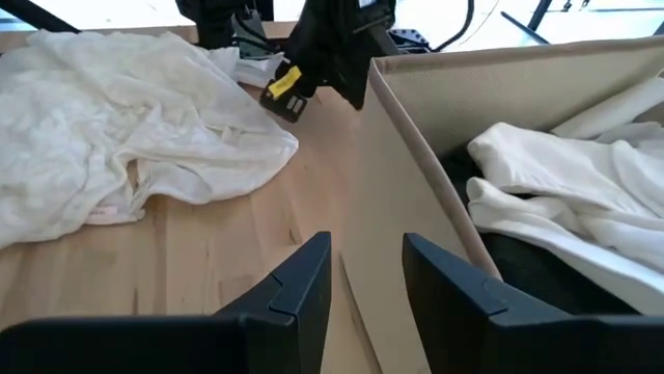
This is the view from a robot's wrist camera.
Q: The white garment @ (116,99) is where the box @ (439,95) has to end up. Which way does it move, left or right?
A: Left.
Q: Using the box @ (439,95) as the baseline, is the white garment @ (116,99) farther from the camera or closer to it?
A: Farther.
